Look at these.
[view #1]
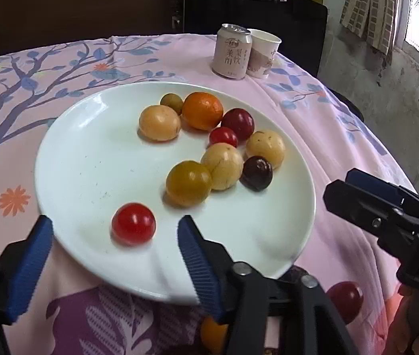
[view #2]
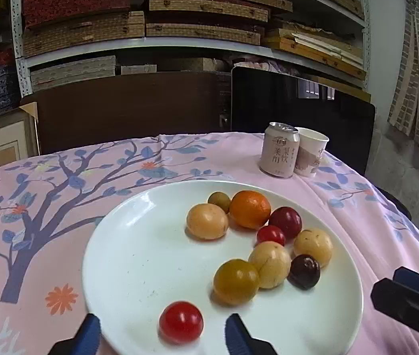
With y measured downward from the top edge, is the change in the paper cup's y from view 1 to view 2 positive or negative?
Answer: positive
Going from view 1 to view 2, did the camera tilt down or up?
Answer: up
